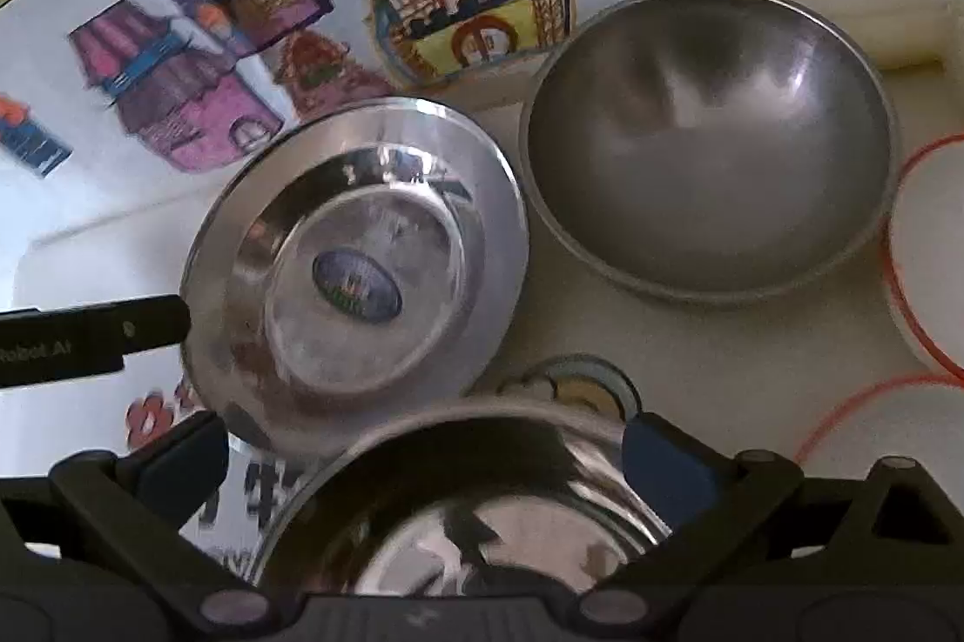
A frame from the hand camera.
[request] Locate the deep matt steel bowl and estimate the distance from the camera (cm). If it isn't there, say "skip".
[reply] (710, 148), 20.8 centimetres
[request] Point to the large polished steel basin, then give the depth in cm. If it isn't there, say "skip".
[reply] (470, 496), 19.8 centimetres
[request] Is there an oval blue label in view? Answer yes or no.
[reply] Yes.
